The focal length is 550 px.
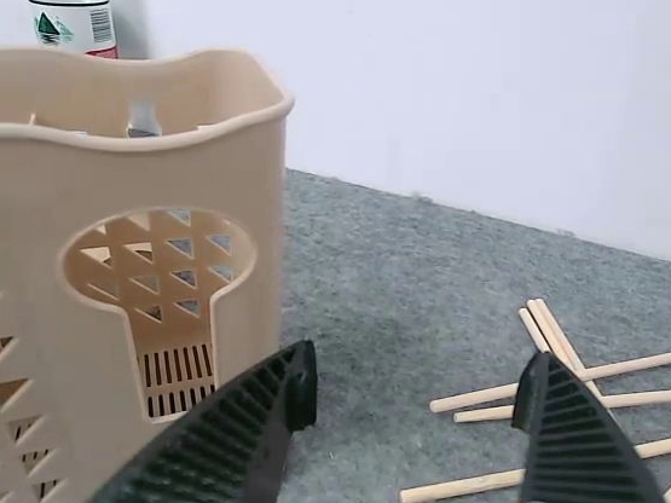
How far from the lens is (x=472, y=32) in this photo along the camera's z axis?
402 millimetres

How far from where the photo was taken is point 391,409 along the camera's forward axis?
0.272 metres

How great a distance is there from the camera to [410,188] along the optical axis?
0.483 m

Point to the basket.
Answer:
(117, 260)

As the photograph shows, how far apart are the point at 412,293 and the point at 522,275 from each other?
8.5 centimetres

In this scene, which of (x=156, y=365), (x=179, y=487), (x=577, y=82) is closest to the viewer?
(x=179, y=487)

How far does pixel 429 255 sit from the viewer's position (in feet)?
1.288

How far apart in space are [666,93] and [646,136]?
31 mm

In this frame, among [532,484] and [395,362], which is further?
[395,362]

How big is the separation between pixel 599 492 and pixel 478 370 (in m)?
0.221

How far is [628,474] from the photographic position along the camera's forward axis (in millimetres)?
87

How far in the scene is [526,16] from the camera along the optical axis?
0.383m

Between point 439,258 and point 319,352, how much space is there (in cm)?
13.5

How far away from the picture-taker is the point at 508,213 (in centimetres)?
45.9

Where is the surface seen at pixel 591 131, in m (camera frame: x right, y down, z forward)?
(0.190, -0.089, 0.404)

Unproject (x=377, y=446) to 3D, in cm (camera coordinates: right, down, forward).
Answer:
(1.9, 9.0, 25.3)

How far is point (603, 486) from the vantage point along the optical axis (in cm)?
8.4

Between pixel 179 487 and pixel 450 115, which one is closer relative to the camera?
pixel 179 487
